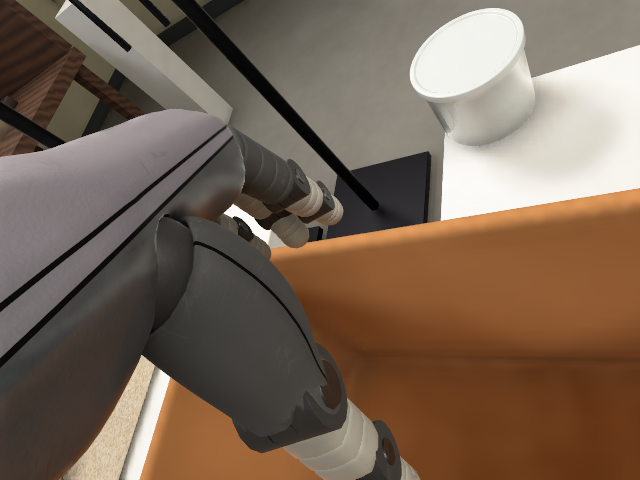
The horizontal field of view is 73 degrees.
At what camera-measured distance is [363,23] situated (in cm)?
205.7

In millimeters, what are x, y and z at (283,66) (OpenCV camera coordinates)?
(-194, -924, 2304)

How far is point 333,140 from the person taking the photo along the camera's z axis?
178.8 cm

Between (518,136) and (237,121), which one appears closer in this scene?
(518,136)

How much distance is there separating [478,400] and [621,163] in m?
0.25

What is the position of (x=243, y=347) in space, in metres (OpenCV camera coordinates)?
(-0.014, 0.020, 0.080)

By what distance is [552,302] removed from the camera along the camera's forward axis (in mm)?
257

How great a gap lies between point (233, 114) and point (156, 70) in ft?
1.52

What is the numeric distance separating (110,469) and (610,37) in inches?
63.59

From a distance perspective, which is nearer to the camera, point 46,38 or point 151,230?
point 151,230

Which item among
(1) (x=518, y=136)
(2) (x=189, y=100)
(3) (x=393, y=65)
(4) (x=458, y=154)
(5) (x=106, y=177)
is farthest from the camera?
(2) (x=189, y=100)

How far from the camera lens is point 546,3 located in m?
1.48

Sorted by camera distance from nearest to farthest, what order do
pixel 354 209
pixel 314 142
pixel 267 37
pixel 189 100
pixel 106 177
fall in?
pixel 106 177 < pixel 314 142 < pixel 354 209 < pixel 189 100 < pixel 267 37

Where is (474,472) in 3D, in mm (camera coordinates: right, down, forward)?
(119, 178, 332)

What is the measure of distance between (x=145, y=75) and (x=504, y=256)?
2.22m

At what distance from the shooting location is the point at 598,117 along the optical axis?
0.42 meters

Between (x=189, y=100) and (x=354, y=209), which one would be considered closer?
(x=354, y=209)

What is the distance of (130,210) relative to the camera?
6.8cm

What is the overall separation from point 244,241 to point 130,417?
2.033 ft

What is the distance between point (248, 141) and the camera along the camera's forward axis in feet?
0.45

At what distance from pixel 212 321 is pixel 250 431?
0.03m

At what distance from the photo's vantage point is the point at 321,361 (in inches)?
3.96

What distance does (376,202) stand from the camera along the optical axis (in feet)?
4.71
